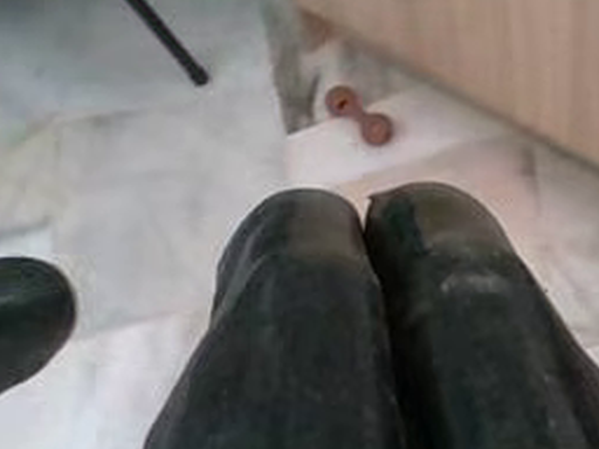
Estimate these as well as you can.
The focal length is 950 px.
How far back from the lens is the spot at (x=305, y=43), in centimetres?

Estimated at 132.9 centimetres.

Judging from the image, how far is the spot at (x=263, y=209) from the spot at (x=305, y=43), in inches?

Just about 49.6 inches.

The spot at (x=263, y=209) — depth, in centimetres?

Close to 9.5 centimetres.

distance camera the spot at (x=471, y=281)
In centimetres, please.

Roughly 7.2 centimetres from the viewpoint.

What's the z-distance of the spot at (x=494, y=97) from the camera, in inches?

42.0 inches, roughly.

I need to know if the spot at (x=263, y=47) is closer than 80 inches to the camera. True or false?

True

